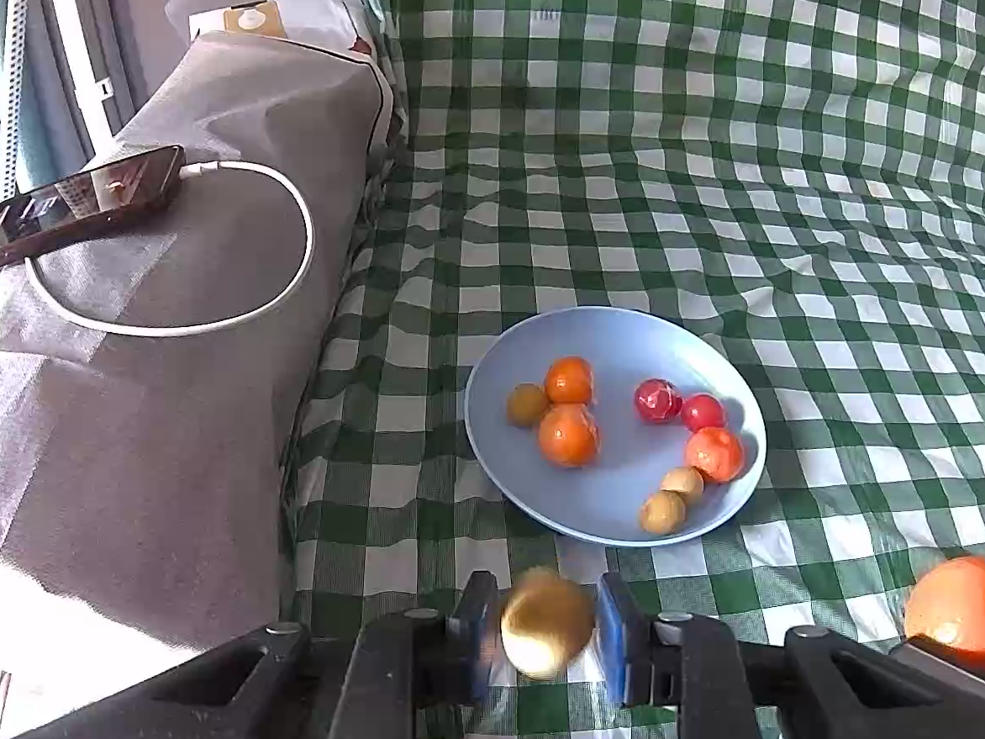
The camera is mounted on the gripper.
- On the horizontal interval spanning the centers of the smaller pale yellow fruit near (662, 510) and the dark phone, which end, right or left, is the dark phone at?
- Left
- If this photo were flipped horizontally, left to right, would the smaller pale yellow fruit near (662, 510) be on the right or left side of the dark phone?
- Left
